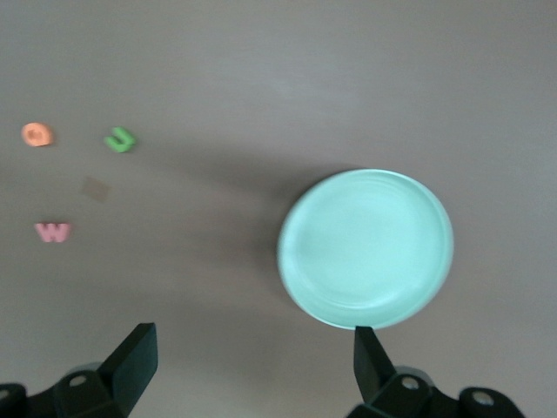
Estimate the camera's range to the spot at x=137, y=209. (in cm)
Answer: 39.9 cm
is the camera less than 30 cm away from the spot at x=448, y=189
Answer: No
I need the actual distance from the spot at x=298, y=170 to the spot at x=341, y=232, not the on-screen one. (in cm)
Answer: 9.1 cm
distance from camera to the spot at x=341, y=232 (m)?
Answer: 0.403 m
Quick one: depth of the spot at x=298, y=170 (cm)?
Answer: 38.8 cm
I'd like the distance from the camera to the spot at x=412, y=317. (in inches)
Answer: 17.1 in
